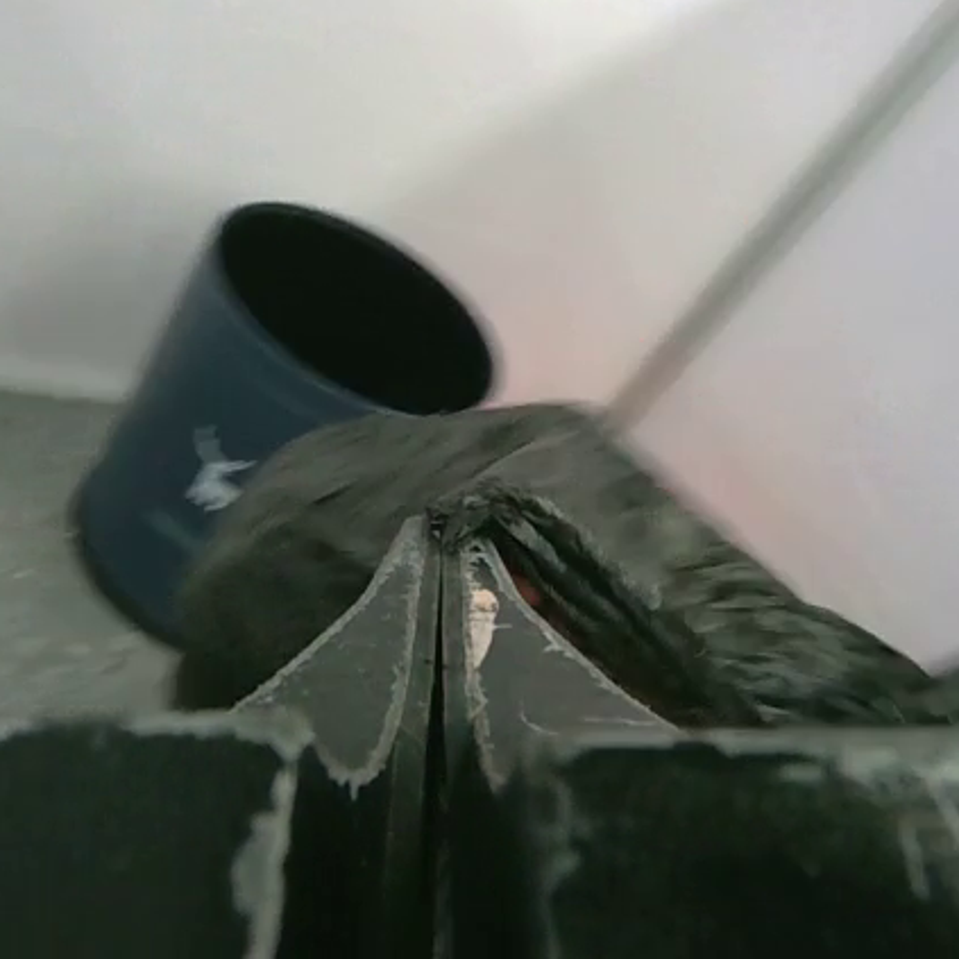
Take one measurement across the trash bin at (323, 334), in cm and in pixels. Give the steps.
Actual size ~ 31.9 cm
Edges: (77, 527), (413, 261)
Size in the image = sqrt((413 - 77)**2 + (527 - 261)**2) = 429 px
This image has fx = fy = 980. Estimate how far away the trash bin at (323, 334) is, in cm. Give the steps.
Depth = focal length * actual size / size in the image = 980 * 31.9 / 429 = 72.9 cm
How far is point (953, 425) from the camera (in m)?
0.898
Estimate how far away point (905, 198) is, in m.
0.962
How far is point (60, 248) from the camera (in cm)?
76.0
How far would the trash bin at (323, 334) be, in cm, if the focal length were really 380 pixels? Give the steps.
Depth = focal length * actual size / size in the image = 380 * 31.9 / 429 = 28.3 cm
